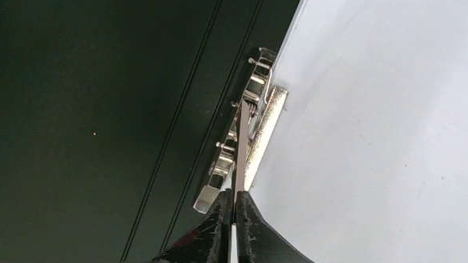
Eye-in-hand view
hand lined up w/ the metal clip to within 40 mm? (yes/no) Yes
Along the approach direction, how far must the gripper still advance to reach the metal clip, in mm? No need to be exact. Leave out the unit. 67
